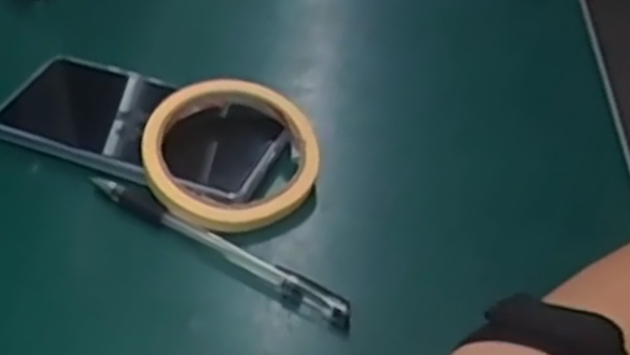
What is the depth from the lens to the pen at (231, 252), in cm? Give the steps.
Edges: (94, 176), (349, 318)
Physical size across the line of sight ≈ 14.7 cm
Apparent size = sqrt((349 - 94)^2 + (318 - 176)^2) = 292 px
Focal length ≈ 850 px
Depth = focal length * physical size / apparent size = 850 * 14.7 / 292 = 42.8 cm
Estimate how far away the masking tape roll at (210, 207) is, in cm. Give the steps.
Edges: (140, 152), (320, 152)
Physical size across the line of sight ≈ 9.7 cm
Apparent size = 320 - 140 = 180 px
Depth = focal length * physical size / apparent size = 850 * 9.7 / 180 = 45.8 cm
